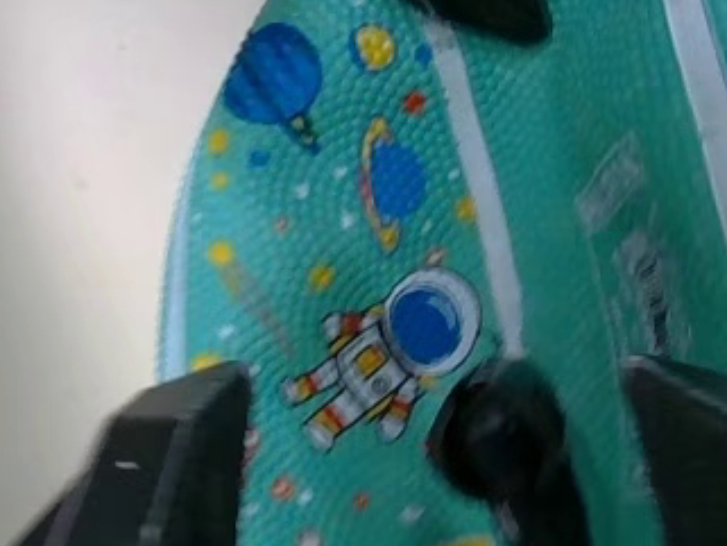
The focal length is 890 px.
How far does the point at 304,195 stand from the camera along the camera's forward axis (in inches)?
6.26

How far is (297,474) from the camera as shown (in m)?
0.152

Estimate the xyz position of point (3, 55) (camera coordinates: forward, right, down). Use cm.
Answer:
(23.8, -9.5, -5.7)

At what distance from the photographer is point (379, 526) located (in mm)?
149

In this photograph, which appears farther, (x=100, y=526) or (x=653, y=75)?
(x=653, y=75)

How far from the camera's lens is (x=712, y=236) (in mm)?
118

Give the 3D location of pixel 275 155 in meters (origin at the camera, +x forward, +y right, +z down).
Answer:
(0.159, -0.016, -0.021)

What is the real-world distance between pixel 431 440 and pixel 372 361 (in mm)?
19

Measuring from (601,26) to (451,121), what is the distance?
3.0 centimetres

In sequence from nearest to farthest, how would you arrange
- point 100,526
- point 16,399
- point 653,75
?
point 100,526 → point 653,75 → point 16,399

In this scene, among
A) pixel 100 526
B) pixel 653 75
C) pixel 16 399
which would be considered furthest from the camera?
pixel 16 399

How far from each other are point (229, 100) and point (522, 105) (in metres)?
0.051

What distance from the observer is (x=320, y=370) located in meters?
0.156

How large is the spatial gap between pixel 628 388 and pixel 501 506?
26 millimetres

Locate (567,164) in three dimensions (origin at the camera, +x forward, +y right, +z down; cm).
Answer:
(14.9, 3.4, -1.8)

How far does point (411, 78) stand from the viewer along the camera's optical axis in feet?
0.525

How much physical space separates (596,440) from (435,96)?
66mm

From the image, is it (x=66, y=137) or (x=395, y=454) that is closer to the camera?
(x=395, y=454)

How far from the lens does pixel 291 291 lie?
0.514 ft

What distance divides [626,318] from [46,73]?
0.174 m

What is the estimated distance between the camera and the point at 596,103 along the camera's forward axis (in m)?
0.144

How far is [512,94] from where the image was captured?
157 millimetres

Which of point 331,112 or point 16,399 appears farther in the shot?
point 16,399
